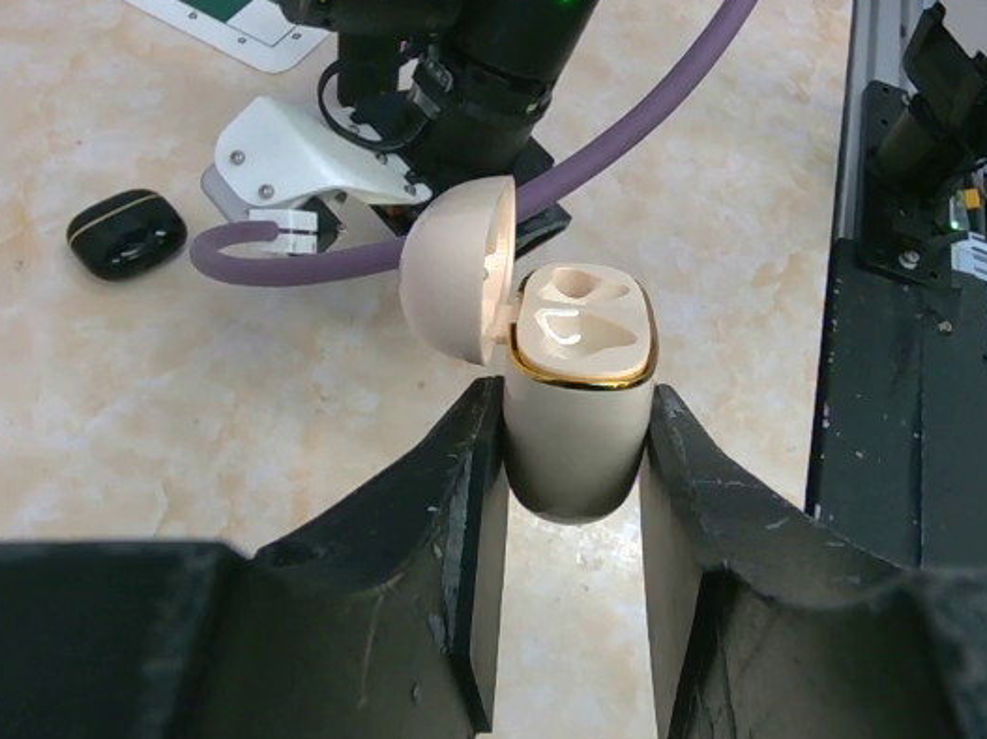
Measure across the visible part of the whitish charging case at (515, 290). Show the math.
Real span ≈ 5.2 cm
Opposite edges: (453, 190), (632, 477)
Apparent span = √((632 − 453)² + (477 − 190)²) = 338 px
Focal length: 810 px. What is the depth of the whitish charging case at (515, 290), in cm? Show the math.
Depth = focal length × real span ÷ apparent span = 810 × 5.2 ÷ 338 = 12.5 cm
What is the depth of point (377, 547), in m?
0.076
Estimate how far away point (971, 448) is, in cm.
48.9
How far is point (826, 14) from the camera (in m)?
0.716
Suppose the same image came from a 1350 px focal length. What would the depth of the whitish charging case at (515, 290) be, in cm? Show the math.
Depth = focal length × real span ÷ apparent span = 1350 × 5.2 ÷ 338 = 20.8 cm
